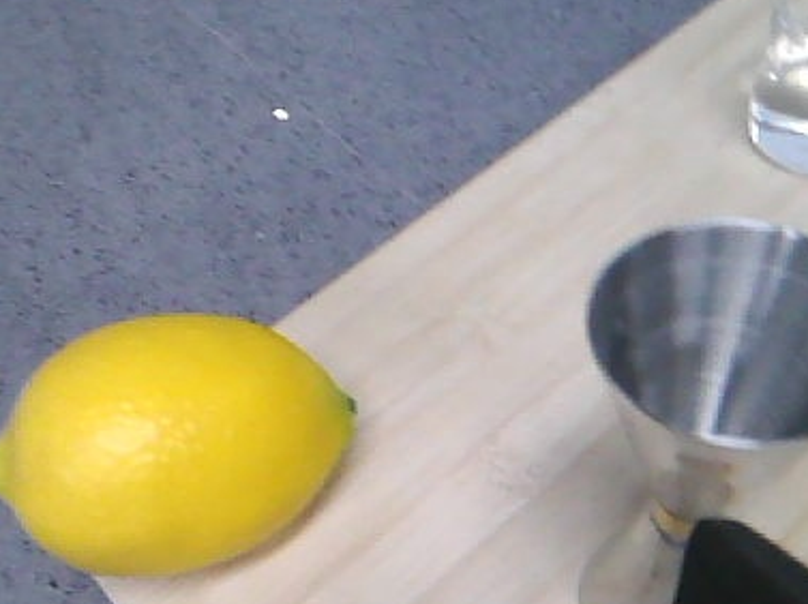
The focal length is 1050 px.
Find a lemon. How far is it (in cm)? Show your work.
Location: (170, 440)
Edges: (56, 553), (277, 332)
Span in the image = sqrt((277 - 56)**2 + (553 - 332)**2) = 313 px
Actual span ~ 7.5 cm
Distance = focal length * actual span / span in the image = 1050 * 7.5 / 313 = 25.2 cm
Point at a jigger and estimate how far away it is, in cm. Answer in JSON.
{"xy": [742, 339], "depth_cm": 19.0}
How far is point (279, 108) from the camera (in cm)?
43.1
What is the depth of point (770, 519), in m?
0.270
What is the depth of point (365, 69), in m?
0.438
